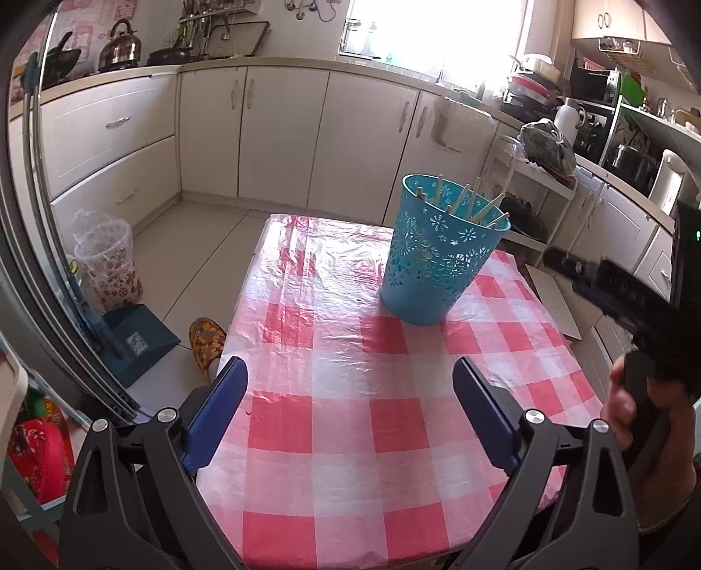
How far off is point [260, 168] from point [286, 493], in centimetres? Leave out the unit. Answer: 124.8
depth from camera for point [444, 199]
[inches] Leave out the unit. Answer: 13.1
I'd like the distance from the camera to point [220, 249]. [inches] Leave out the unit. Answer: 40.5
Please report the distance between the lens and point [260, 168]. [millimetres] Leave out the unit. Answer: 1125
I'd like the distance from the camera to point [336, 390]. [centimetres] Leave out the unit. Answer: 24.3
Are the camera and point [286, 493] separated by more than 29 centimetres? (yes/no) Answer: no
